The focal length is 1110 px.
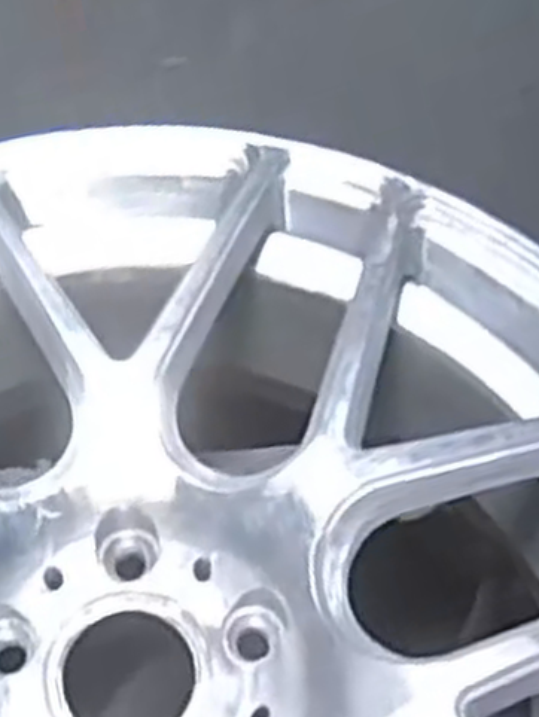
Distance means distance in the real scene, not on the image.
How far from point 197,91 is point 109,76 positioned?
0.061m

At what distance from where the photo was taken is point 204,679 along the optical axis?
467 millimetres

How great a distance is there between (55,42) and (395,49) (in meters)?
0.223

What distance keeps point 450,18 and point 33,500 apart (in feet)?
1.380

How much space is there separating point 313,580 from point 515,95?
42.9 centimetres

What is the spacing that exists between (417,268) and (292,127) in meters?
0.250

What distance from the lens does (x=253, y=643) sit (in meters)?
0.495

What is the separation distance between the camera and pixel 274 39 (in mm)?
705

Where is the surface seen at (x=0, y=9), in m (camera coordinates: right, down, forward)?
(-0.164, -0.214, 0.656)

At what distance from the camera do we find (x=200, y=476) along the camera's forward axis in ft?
1.615

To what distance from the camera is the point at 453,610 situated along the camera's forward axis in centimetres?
91.9

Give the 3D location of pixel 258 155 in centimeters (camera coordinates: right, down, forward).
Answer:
(-0.6, -10.3, 55.8)

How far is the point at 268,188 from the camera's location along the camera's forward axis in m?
0.551

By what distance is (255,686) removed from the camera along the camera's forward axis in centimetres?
47.1

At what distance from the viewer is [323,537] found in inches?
18.60

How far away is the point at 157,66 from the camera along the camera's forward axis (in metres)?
0.706

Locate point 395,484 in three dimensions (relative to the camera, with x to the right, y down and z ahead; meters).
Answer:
(0.051, 0.051, 0.476)
